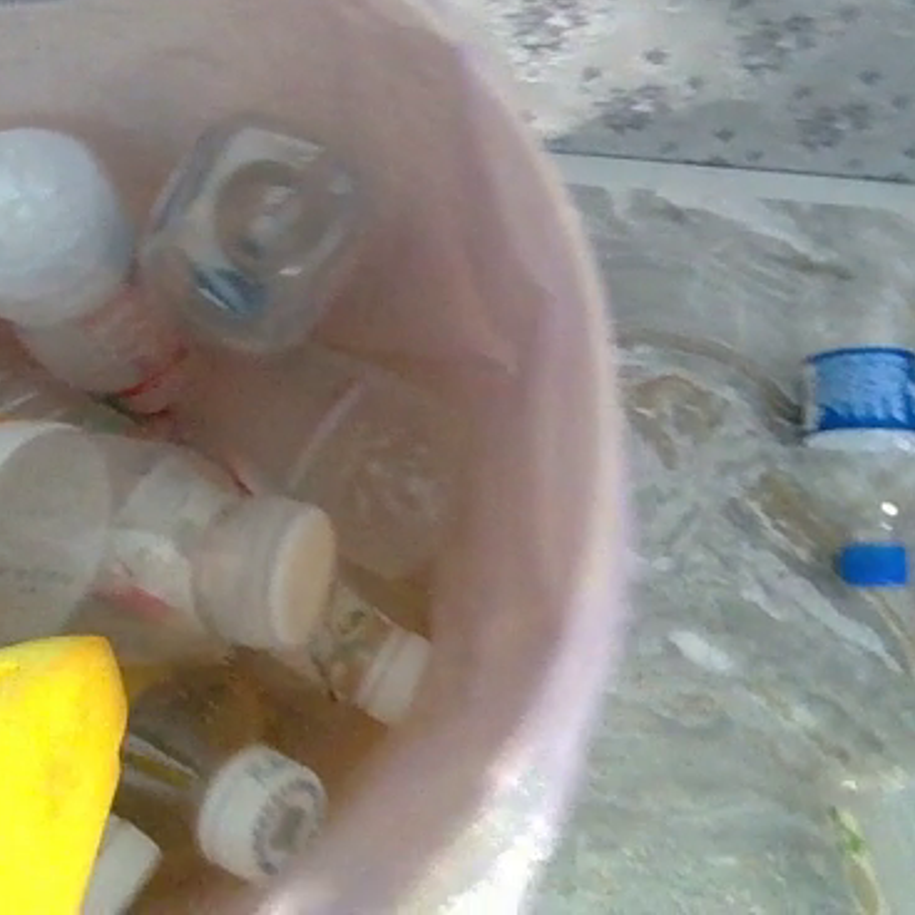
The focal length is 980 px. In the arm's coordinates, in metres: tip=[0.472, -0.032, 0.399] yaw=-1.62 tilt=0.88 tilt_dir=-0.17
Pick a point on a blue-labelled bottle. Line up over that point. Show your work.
Blue-labelled bottle: pixel (861, 443)
Going straight down, the gripper lands at: (461, 720)
Error right in the picture: about 0.209 m
Error up in the picture: about 0.133 m
Picture right, in the arm's axes = (cos(yaw), sin(yaw)) = (cos(-1.62), sin(-1.62)) = (-0.049, -0.999)
Picture up, in the arm's axes = (-sin(yaw), cos(yaw)) = (0.999, -0.049)
Move = error right * picture right + error up * picture up = 0.209 * (-0.049, -0.999) + 0.133 * (0.999, -0.049) = (0.123, -0.215) m
New position = tip + move = (0.472, -0.032) + (0.123, -0.215) = (0.595, -0.247) m
Length of the move = sqrt(0.123^2 + (-0.215)^2) = 0.248 m
Lined up to begin with (within 0.02 m)? 0.248 >= 0.02, so no
